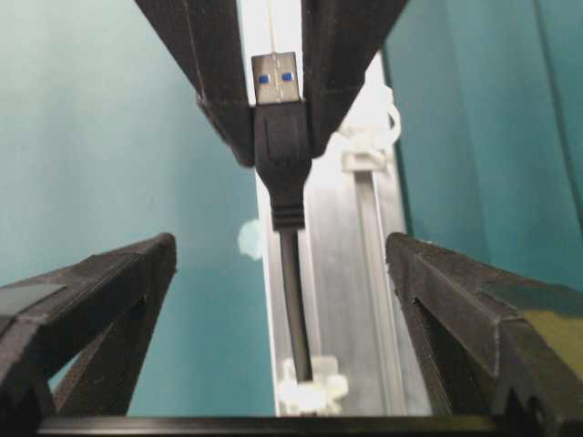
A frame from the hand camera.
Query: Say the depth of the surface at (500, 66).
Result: About 0.289 m.
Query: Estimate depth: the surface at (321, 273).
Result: About 0.236 m.
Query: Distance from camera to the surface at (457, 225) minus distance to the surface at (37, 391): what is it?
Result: About 0.178 m.
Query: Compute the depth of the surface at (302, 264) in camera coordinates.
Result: About 0.239 m.
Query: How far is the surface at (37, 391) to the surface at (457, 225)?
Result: About 0.214 m.
